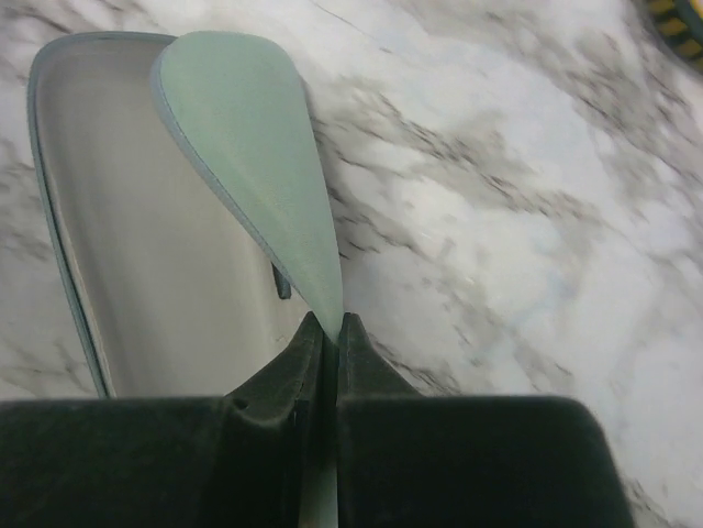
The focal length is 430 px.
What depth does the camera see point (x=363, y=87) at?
18.3 cm
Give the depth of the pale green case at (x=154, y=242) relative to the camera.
19.1 cm
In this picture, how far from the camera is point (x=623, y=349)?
20.4 cm
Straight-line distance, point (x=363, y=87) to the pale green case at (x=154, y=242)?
11.4 cm
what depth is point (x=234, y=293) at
19.5 cm
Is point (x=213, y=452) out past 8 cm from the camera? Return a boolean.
False
